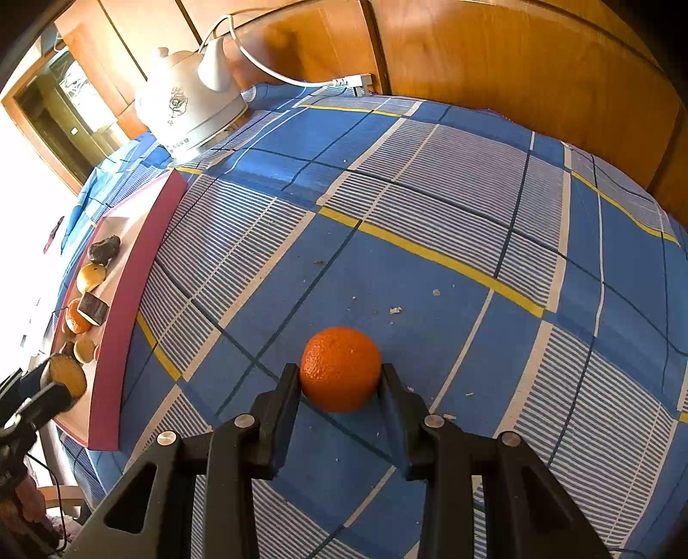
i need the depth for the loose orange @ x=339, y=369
About 4.1 in.
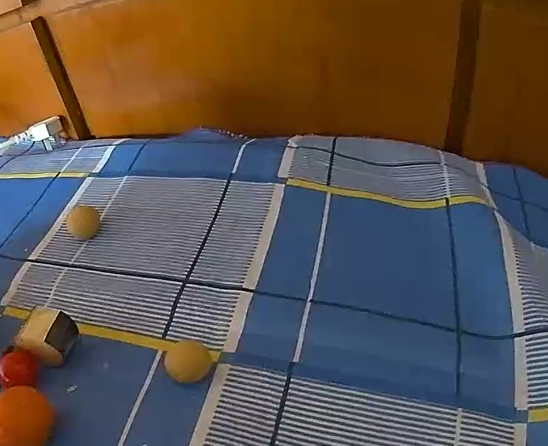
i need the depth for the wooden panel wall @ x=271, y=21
About 13.5 in.
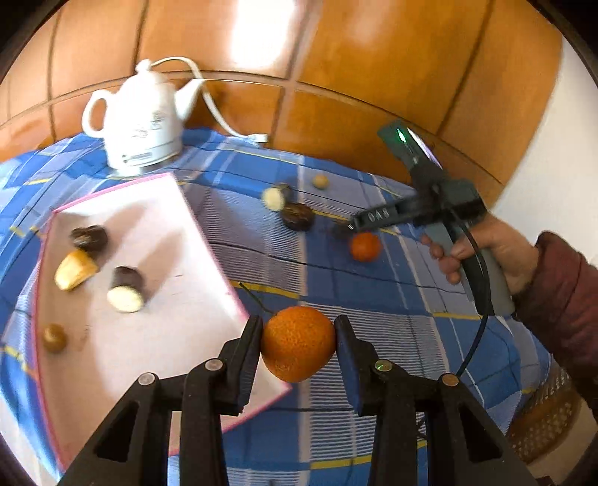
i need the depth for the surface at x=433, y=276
About 12.5 in.
